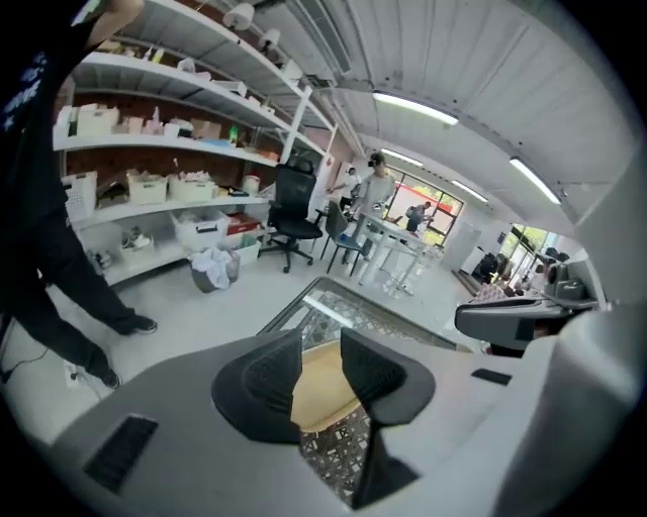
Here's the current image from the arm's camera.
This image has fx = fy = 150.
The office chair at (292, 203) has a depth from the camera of 5.5 ft.
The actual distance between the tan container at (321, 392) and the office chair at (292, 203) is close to 5.6 ft.
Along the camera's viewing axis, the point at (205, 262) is 3.0 ft out.
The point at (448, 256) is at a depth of 15.5 ft.
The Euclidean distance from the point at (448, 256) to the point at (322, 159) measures 18.1 ft.
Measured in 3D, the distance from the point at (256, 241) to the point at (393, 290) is 6.2 ft.
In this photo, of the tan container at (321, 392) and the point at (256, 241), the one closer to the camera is the tan container at (321, 392).
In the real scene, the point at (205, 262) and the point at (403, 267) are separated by 10.9 ft, point to point.
